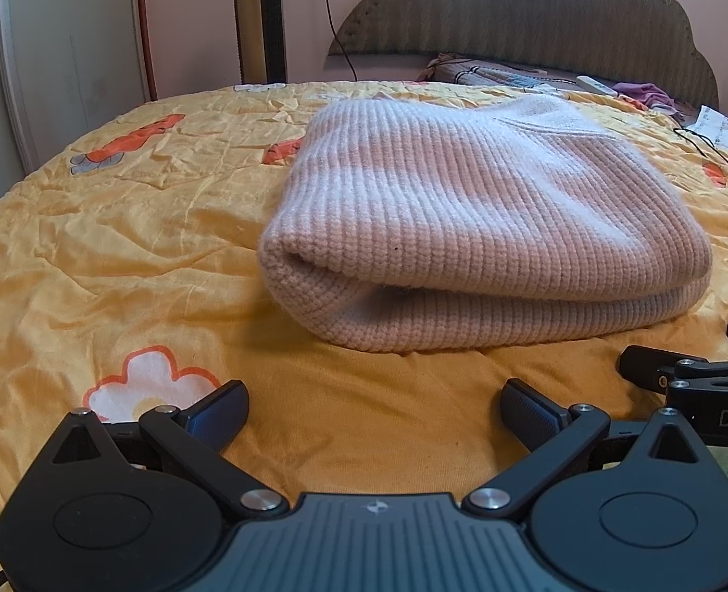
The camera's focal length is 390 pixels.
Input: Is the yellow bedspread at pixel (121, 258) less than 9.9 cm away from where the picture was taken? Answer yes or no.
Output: no
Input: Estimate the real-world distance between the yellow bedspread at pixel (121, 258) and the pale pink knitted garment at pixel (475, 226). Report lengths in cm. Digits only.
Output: 20.8
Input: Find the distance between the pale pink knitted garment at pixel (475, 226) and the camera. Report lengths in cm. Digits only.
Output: 13.9
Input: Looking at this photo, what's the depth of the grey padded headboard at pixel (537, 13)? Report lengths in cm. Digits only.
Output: 111.9
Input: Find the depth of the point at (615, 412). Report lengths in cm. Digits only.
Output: 13.3
